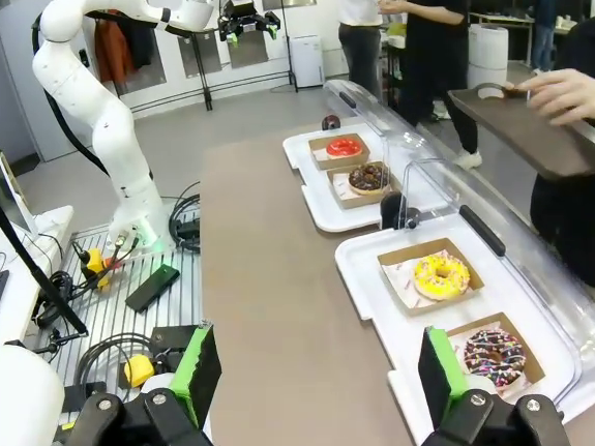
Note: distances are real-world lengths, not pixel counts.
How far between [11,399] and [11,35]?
14.667ft

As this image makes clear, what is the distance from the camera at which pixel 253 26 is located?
2.731 feet

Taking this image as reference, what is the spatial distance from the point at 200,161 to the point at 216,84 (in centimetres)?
166.9

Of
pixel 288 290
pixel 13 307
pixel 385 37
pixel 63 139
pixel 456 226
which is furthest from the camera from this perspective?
pixel 63 139

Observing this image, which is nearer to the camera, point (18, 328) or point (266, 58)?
point (18, 328)

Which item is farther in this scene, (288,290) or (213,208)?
(213,208)

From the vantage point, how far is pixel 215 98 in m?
4.293

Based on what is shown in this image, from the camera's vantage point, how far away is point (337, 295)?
0.627 m

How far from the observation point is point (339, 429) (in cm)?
44.1

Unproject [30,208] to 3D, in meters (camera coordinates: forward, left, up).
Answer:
(2.879, 2.483, 0.149)

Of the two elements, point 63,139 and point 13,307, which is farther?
point 63,139

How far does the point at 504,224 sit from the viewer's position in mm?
436

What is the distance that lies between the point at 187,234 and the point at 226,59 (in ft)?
12.020

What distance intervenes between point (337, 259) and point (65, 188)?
328.9 cm

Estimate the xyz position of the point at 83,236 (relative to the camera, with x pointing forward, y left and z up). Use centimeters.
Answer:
(111.4, 71.4, -4.2)

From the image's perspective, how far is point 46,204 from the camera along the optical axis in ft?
9.471

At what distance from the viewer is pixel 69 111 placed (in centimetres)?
76.7

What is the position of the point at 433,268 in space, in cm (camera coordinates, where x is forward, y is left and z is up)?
(59.6, -22.6, -7.5)

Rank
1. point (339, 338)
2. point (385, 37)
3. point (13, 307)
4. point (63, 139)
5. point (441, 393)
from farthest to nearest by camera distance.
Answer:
point (63, 139) > point (385, 37) > point (13, 307) > point (339, 338) > point (441, 393)

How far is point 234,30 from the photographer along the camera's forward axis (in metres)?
0.815

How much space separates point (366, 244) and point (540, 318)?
13.37 inches

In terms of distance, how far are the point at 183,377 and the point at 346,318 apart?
498mm

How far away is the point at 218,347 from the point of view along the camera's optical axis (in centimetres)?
57.3
